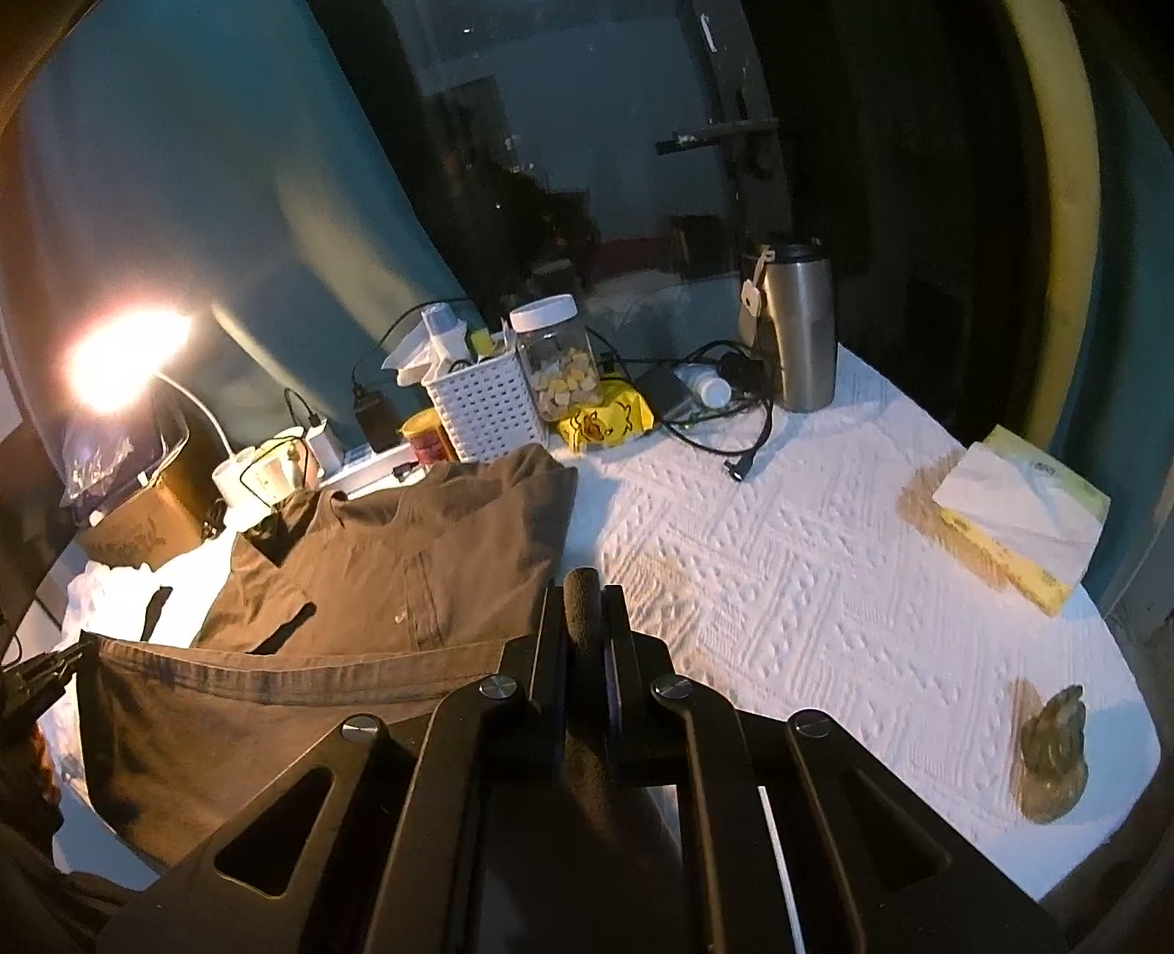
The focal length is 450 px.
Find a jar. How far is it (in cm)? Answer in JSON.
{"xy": [552, 332], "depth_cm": 41.0}
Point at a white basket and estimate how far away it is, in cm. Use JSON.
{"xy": [486, 409], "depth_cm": 44.0}
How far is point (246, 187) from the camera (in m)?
0.297
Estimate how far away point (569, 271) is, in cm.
52.3
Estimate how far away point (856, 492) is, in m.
0.303
